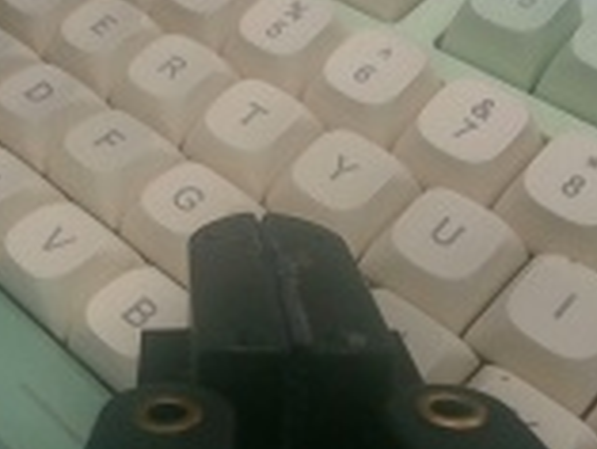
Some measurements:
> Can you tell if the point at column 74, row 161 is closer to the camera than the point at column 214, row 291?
No
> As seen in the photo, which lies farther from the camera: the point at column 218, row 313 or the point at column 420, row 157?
point at column 420, row 157
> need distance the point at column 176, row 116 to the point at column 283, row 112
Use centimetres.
1.8
